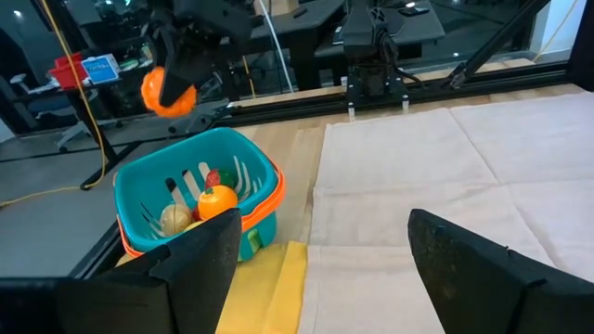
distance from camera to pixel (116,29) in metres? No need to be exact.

3.1

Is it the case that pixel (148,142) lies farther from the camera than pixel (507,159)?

Yes.

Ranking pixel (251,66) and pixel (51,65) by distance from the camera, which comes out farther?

pixel (51,65)

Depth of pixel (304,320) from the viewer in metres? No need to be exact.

0.3

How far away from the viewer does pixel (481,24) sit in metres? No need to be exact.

2.9

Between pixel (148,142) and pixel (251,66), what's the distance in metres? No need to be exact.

1.3

